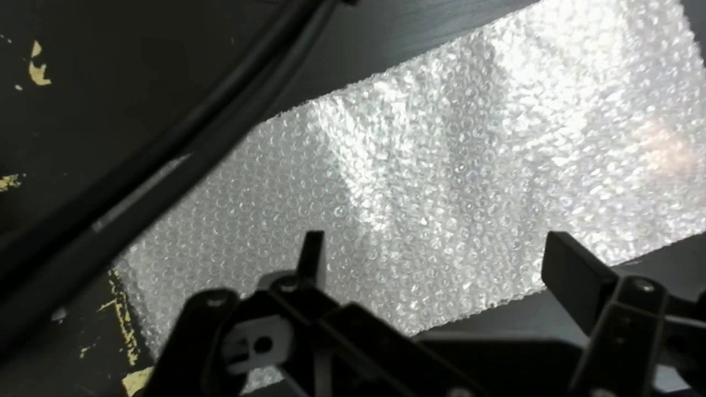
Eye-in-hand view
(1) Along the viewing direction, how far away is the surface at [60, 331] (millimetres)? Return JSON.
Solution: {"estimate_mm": 378}
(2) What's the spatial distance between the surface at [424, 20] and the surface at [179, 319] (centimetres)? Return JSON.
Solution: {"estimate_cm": 31}
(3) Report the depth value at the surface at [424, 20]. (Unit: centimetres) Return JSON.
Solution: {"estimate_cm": 34}
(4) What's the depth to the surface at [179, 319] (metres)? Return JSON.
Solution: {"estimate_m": 0.10}
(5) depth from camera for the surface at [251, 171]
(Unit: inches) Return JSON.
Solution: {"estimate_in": 14}
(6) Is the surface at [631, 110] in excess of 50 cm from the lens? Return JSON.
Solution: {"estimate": false}
